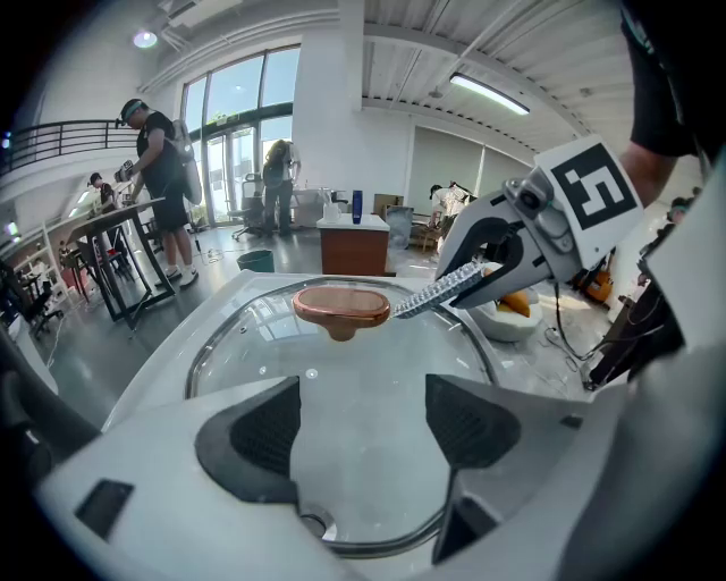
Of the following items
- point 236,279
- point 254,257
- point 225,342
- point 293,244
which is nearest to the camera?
point 225,342

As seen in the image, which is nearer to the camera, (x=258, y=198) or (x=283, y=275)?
(x=283, y=275)

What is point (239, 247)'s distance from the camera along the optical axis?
2.10 m

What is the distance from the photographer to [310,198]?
114.64 inches

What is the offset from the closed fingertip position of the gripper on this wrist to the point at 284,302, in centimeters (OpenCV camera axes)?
(-12.5, -3.6, 12.7)

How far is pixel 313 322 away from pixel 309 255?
6.693ft

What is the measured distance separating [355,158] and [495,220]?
3.60 m

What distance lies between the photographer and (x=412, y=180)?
3055 millimetres

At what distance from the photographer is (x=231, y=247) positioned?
207.8 cm

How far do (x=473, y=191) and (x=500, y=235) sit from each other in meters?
4.40

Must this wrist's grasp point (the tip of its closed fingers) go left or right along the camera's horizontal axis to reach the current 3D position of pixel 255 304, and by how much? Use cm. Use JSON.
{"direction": "left", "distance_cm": 15.9}

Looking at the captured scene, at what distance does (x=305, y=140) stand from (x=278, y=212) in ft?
5.00

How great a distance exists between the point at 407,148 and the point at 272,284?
3790 mm

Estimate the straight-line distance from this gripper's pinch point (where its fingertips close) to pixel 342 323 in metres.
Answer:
0.04

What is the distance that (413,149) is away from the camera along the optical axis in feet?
8.96

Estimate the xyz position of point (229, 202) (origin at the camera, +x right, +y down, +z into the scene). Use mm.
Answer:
(-3232, -2130, 3207)

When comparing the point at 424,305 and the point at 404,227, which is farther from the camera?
the point at 404,227

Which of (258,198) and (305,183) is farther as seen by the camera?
(305,183)

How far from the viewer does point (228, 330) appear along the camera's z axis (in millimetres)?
173

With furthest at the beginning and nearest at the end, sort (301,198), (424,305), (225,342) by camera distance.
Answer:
1. (301,198)
2. (225,342)
3. (424,305)

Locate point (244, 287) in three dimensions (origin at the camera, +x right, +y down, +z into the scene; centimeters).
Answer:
(-21.1, -0.5, 26.6)

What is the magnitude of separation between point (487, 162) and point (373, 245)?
4.16m

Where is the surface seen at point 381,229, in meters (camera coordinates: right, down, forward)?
(0.104, -0.355, 0.953)

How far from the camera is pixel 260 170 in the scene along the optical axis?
2961mm

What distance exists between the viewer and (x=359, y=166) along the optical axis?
9.291 feet

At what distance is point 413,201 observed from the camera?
3.26 metres
